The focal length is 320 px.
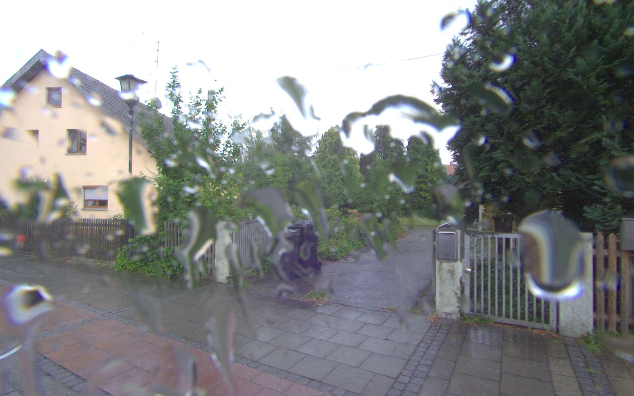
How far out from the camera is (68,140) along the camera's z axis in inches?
625

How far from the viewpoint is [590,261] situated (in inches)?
133

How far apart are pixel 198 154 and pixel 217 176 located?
2.85 ft

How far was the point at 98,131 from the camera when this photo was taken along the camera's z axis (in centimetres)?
1564

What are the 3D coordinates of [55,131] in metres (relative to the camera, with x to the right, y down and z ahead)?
(-12.82, -3.44, 15.90)

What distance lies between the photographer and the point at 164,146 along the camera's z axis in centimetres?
748

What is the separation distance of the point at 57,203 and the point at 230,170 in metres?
6.20

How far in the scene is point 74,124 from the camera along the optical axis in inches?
623

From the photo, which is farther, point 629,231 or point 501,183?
point 501,183

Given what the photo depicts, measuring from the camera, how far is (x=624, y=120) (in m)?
3.20

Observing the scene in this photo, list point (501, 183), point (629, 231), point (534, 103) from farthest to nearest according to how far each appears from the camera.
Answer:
point (501, 183)
point (534, 103)
point (629, 231)

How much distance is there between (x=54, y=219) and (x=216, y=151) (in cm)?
576

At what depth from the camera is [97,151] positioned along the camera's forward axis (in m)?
15.6

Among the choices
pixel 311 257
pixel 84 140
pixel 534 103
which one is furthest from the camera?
pixel 84 140

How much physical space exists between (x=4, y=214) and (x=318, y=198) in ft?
35.5

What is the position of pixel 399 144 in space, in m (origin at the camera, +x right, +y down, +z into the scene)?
(10.31, -7.29, 40.82)

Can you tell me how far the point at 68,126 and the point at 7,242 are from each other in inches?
310

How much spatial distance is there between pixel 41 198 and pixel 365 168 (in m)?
28.9

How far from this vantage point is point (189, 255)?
6264 millimetres

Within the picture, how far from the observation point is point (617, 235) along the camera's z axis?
3761mm

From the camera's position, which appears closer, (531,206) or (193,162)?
(531,206)

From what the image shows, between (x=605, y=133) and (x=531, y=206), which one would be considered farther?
(x=531, y=206)

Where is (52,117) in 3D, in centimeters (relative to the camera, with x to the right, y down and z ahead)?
(-1303, -408, 1595)
